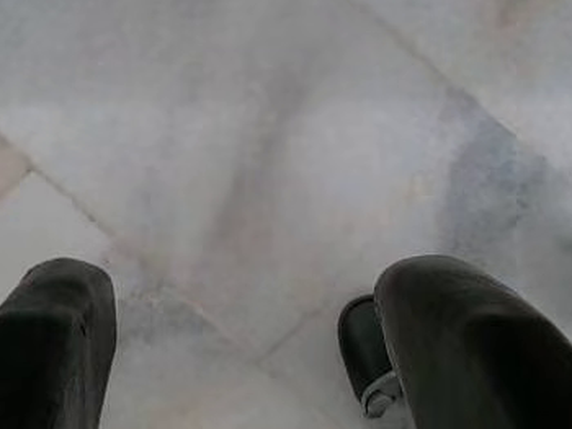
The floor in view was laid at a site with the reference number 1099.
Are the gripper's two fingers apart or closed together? Apart
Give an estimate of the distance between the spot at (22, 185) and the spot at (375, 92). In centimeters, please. 35.7 centimetres
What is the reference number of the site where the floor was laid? 1099
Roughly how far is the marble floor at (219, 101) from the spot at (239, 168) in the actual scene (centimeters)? 6.7 centimetres
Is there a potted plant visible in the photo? No, there is no potted plant visible in the photo.
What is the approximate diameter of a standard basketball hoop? A standard basketball hoop is approximately 46 centimetres in diameter.
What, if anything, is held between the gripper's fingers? Nothing
